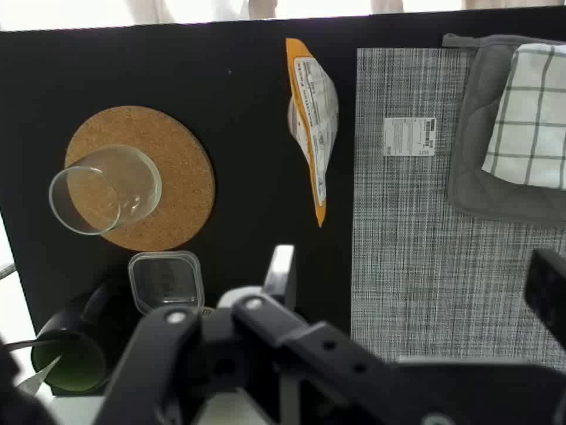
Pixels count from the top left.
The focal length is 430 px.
> how far the white label @ (410, 136) from the orange-edged bag @ (318, 117)
Give it in meters.
about 0.170m
> Does the white label @ (410, 136) measure less than 0.04m from side to side?
no
> quick check: the round cork mat @ (186, 176) or the orange-edged bag @ (318, 117) closer to cam?
the orange-edged bag
> Can you tell how far the grey pot holder @ (513, 204) is from the camera, in meters?
about 0.522m
> how far is the grey pot holder @ (513, 204) from the round cork mat @ (186, 176) in real life
Give it in meters.
about 0.398m
